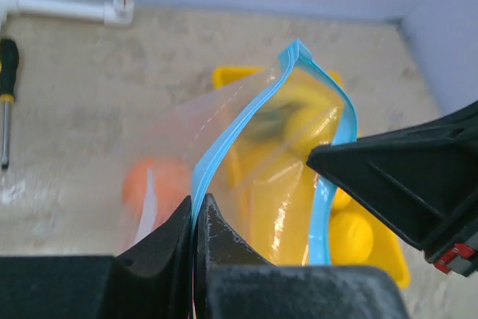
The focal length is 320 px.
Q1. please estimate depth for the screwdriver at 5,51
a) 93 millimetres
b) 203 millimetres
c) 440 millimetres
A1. c

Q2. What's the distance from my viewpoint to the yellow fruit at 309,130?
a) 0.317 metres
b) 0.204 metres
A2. b

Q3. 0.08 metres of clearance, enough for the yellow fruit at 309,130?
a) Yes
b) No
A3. a

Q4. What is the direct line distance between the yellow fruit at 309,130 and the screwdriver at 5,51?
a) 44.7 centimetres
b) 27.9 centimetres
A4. a

